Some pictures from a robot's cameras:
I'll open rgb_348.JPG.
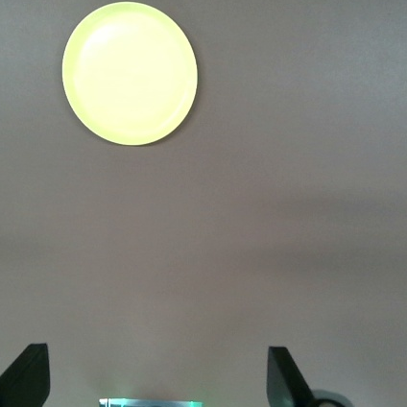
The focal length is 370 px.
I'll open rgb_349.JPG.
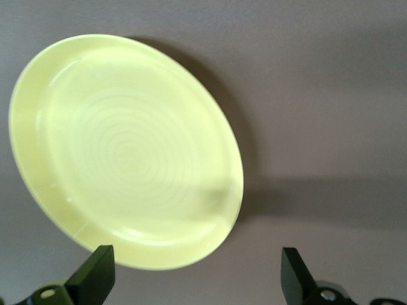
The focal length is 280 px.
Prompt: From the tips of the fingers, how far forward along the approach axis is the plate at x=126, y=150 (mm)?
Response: 57 millimeters.

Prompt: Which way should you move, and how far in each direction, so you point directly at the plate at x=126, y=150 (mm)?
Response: 59 millimeters to the left and 54 millimeters up.

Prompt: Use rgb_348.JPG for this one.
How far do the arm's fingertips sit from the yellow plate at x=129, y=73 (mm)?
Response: 446 millimeters.

